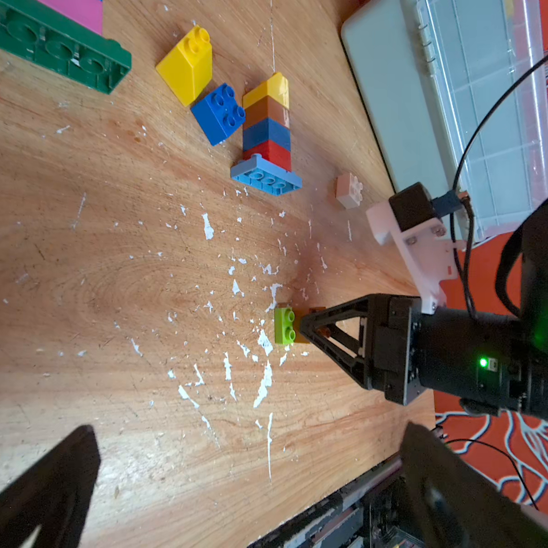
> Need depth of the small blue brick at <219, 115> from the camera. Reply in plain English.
From the lens, the small blue brick at <219, 115> is about 238 millimetres away.
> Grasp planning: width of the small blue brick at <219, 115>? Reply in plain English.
In reality, the small blue brick at <219, 115> is 35 millimetres wide.
